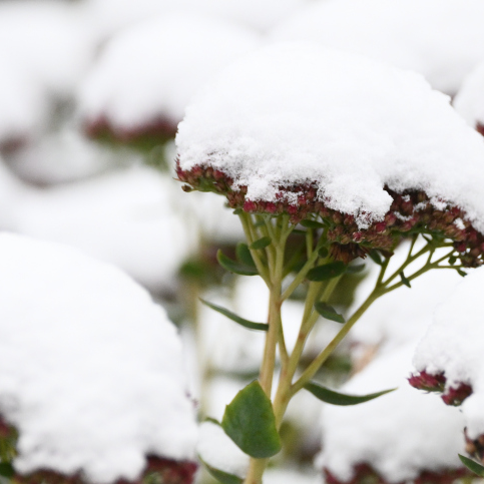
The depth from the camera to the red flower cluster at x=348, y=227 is 32.0 cm.
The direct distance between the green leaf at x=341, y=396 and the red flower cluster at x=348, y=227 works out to 7.6 cm.
